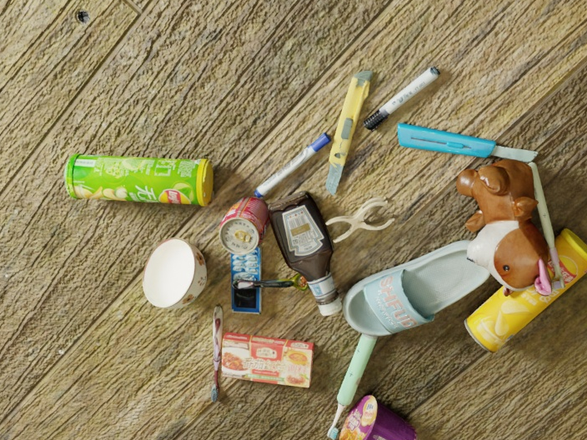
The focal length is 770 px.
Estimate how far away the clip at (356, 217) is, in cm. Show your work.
Opposite edges: (326, 225), (386, 200)
Actual size across the view ≈ 9.8 cm
Size in pixels = √((386 − 326)² + (225 − 200)²) = 65 px
Depth = focal length × actual size / size in pixels = 770 × 9.8 / 65 = 116.1 cm
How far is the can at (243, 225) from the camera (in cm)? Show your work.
Opposite edges: (245, 196), (245, 254)
Actual size across the view ≈ 8.8 cm
Size in pixels = 254 − 196 = 58 px
Depth = focal length × actual size / size in pixels = 770 × 8.8 / 58 = 116.8 cm
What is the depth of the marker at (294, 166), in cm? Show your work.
Opposite edges: (255, 196), (329, 135)
Actual size across the view ≈ 14.5 cm
Size in pixels = √((329 − 255)² + (196 − 135)²) = 96 px
Depth = focal length × actual size / size in pixels = 770 × 14.5 / 96 = 116.3 cm
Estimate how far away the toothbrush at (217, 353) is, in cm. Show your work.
Opposite edges: (217, 305), (215, 401)
Actual size across the view ≈ 16.4 cm
Size in pixels = √((217 − 215)² + (401 − 305)²) = 96 px
Depth = focal length × actual size / size in pixels = 770 × 16.4 / 96 = 131.5 cm
